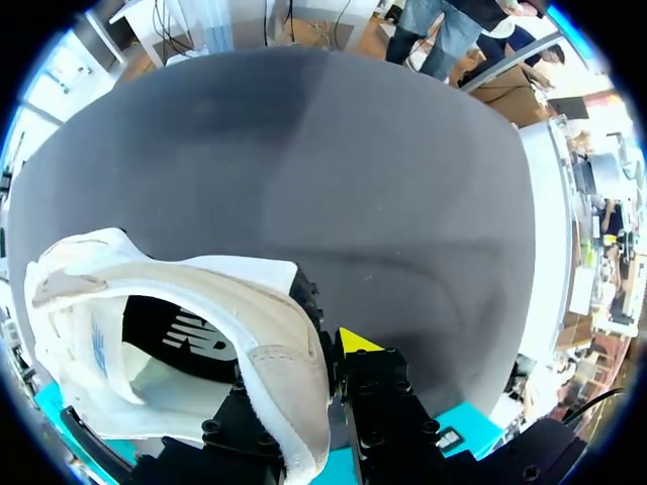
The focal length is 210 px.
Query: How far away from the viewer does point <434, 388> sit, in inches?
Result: about 10.8 in
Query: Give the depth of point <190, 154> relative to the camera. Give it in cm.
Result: about 19.2 cm
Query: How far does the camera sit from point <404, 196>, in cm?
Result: about 24.2 cm
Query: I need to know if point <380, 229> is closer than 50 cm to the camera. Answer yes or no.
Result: yes
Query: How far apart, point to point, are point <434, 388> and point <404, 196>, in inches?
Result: about 12.7 in
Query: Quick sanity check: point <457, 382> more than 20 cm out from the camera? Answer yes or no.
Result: yes
